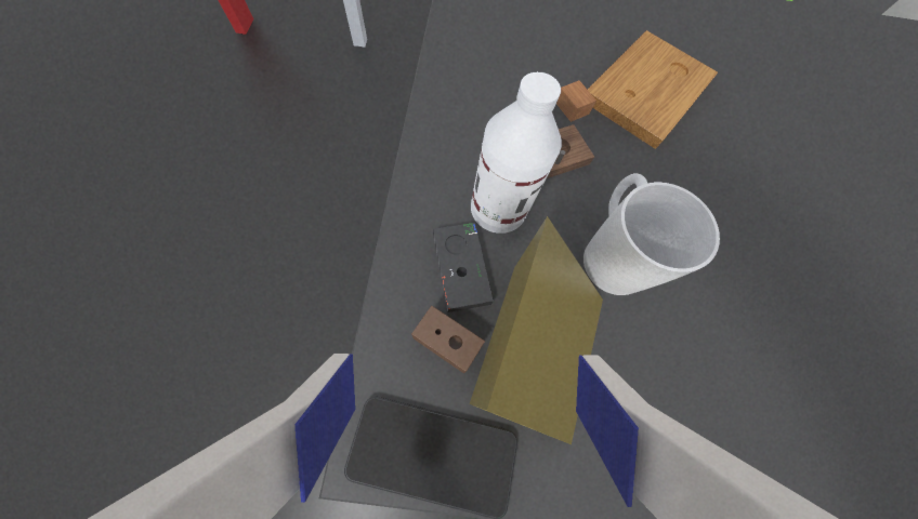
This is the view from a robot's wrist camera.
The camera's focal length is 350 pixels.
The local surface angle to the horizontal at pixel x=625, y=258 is 88°.
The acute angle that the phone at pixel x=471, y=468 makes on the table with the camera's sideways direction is 13°.
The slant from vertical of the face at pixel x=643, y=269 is 2°.
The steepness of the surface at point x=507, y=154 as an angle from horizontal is 59°.
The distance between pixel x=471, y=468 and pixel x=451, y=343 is 11.2 centimetres.
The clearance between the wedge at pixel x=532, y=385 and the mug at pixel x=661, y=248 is 1.0 centimetres.
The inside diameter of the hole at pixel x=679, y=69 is 2.8 centimetres.
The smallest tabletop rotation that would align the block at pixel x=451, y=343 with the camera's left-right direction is 33°.
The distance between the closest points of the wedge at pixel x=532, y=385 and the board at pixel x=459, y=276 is 1.1 centimetres.
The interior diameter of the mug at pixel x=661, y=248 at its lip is 8.4 centimetres.
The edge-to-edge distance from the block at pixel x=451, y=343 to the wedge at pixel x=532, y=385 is 0.8 centimetres.
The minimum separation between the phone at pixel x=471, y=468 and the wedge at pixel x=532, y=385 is 0.8 centimetres.
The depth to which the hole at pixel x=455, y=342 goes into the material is 1.3 centimetres.
